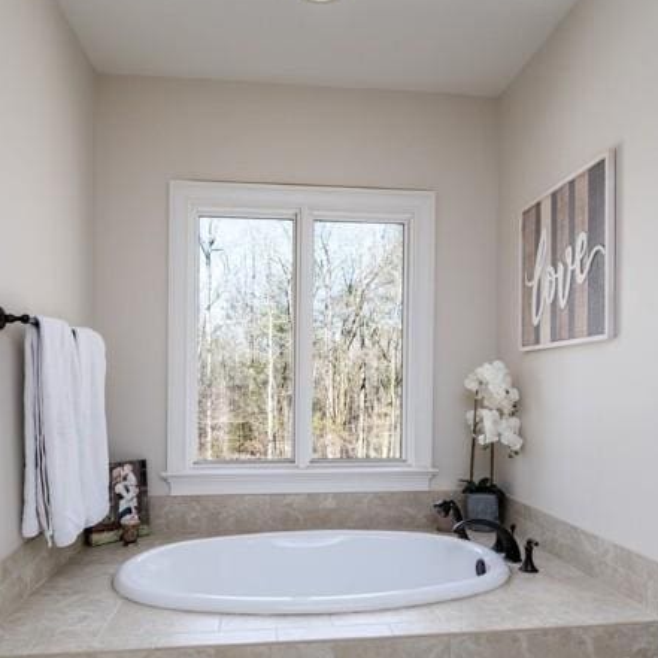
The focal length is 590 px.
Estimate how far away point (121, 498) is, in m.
2.537
